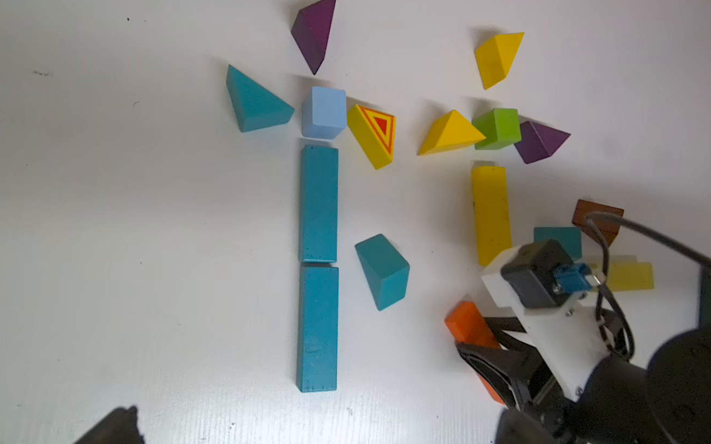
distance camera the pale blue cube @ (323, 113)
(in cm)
28.6
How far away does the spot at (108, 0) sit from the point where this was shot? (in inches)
10.0
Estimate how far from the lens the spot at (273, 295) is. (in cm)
28.3
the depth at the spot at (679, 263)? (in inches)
19.5
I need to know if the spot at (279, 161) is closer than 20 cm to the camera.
no
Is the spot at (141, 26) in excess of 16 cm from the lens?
yes
